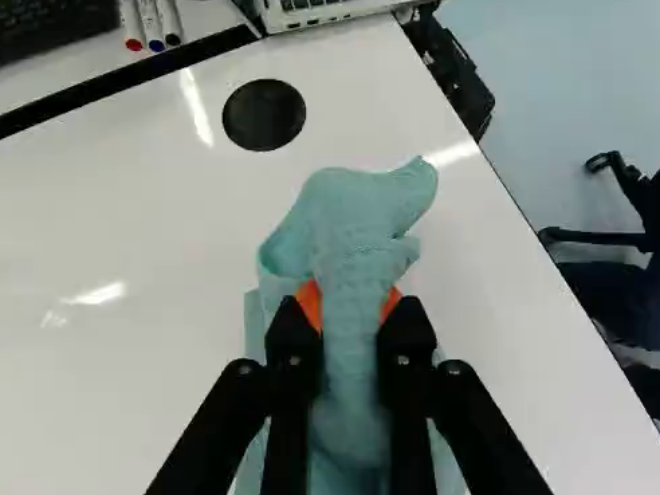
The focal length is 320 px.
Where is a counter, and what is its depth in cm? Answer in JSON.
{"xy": [66, 448], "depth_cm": 25.6}
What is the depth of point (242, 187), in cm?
32.1
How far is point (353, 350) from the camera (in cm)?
11.0
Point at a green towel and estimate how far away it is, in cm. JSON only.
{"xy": [348, 213], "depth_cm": 14.2}
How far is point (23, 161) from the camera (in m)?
0.330
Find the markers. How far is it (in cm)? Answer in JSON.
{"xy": [148, 11], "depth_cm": 35.8}
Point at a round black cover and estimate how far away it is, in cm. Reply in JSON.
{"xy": [263, 116], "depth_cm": 34.3}
